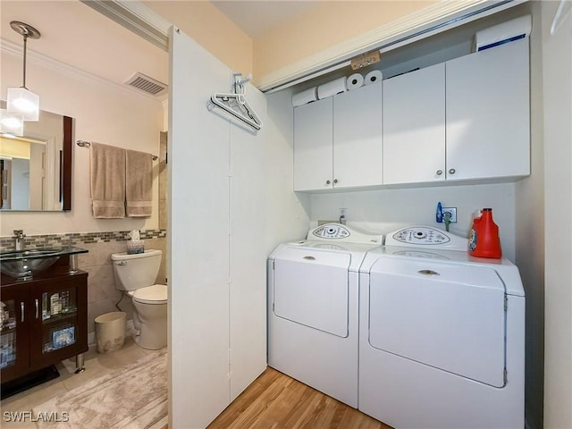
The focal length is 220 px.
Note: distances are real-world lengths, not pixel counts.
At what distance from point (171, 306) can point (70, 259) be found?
5.07 ft

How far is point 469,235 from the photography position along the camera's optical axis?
1570 millimetres

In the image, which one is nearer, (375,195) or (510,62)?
(510,62)

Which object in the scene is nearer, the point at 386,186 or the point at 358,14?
the point at 358,14

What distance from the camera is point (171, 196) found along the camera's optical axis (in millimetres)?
1070

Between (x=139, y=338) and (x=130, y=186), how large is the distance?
1566mm

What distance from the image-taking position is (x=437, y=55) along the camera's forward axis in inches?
66.9

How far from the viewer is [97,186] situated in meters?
2.22

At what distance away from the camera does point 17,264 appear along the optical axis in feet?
5.24

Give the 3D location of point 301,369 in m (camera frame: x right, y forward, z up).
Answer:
(0.11, 1.64, -1.14)

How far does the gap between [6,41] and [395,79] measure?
9.78 feet

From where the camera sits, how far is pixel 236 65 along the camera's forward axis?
5.37ft

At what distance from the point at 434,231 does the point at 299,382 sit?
1.51 meters

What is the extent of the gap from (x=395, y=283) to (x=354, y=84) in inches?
56.7

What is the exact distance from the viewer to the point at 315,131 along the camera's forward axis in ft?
6.37

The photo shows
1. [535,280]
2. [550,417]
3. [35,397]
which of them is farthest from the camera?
[35,397]

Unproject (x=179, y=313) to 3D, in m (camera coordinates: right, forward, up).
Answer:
(-0.53, 1.11, -0.49)

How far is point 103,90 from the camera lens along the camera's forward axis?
2307 millimetres

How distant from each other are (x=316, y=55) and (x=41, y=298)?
8.48 feet

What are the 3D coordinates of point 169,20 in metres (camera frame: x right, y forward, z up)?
(-0.60, 1.16, 1.01)

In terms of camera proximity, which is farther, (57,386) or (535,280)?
(57,386)

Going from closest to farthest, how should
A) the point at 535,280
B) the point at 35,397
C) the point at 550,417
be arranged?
1. the point at 550,417
2. the point at 535,280
3. the point at 35,397

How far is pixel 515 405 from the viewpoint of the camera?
1005mm
